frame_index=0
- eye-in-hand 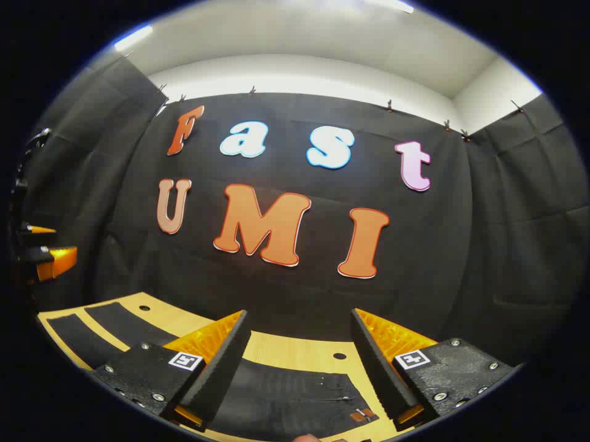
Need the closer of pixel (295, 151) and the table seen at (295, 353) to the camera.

The table seen at (295, 353)

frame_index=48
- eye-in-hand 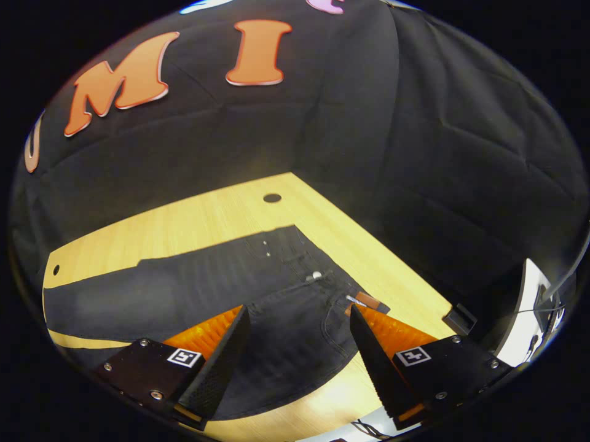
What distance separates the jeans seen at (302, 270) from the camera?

364 millimeters

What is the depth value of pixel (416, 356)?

53 millimeters

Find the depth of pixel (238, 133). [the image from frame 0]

872 millimeters

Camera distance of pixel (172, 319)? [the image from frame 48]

248 millimeters

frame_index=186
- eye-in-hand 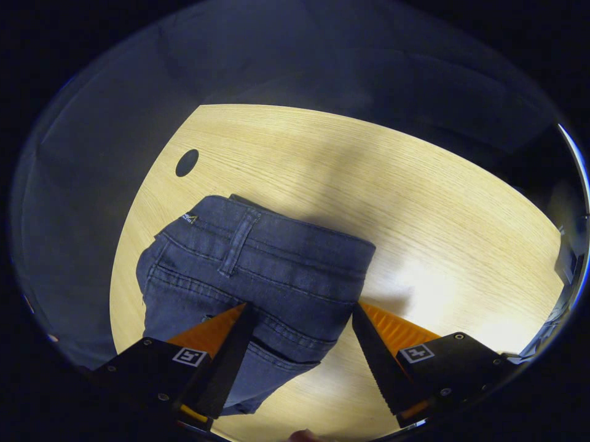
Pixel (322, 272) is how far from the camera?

153 millimeters

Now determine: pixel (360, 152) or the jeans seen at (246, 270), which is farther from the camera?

Pixel (360, 152)

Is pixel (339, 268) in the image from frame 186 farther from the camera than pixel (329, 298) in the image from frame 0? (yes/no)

No

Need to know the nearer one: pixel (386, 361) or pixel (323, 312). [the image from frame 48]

Pixel (386, 361)

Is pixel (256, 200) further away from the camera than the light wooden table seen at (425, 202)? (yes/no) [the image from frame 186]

Yes

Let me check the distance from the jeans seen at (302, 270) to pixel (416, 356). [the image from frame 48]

316 millimeters

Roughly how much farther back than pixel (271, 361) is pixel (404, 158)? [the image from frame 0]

297 millimeters

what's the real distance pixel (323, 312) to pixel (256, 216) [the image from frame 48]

339 millimeters

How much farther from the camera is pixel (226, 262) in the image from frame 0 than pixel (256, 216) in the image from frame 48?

264 millimeters

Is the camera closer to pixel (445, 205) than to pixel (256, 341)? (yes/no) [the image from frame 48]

No

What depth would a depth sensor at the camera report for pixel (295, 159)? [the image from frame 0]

830 millimeters

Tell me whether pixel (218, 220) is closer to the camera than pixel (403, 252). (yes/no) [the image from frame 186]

No

